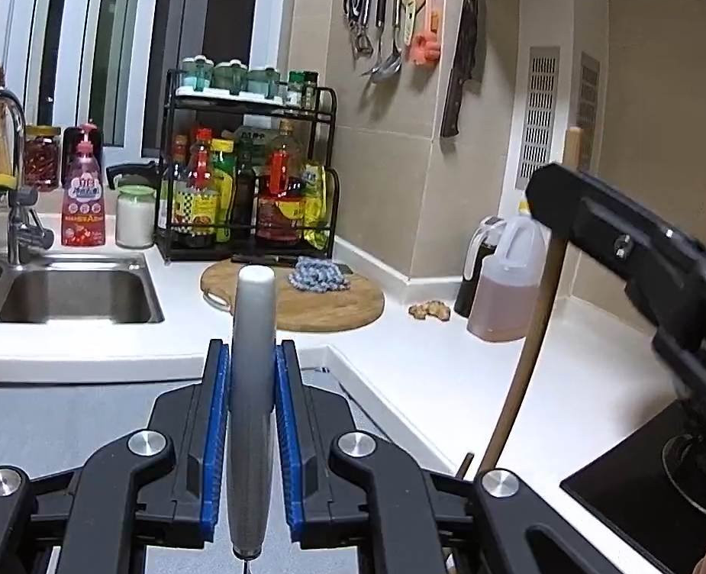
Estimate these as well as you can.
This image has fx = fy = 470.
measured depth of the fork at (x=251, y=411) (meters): 0.106
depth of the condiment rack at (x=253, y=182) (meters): 1.042
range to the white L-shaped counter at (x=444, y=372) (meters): 0.690
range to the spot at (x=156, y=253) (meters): 0.977
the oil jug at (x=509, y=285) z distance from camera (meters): 0.790
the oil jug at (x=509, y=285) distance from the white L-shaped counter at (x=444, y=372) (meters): 0.211
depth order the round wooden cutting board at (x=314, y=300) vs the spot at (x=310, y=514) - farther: round wooden cutting board at (x=314, y=300)
